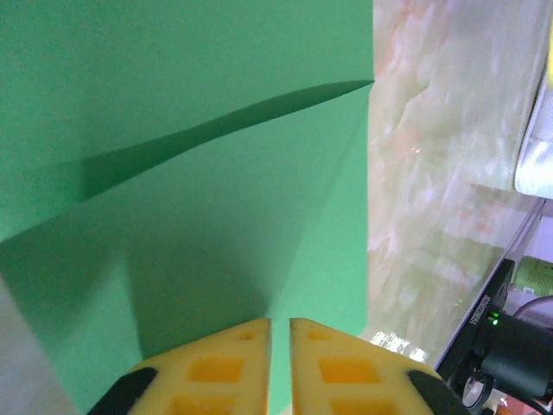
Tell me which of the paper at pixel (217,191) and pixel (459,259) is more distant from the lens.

pixel (459,259)

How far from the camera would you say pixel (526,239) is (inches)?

18.9

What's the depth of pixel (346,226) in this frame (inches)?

4.2

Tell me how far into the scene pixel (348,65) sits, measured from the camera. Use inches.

3.7

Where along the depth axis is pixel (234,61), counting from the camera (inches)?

2.7

